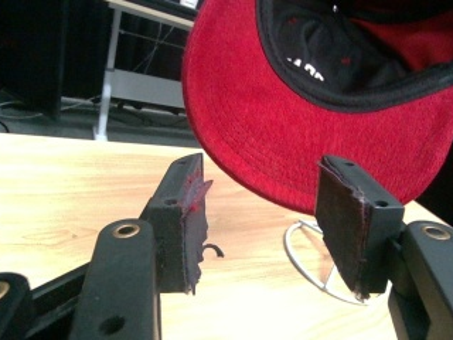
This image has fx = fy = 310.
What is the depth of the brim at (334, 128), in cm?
18.8
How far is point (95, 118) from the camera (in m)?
1.895
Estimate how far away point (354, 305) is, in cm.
32.8
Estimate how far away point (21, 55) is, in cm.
147.2
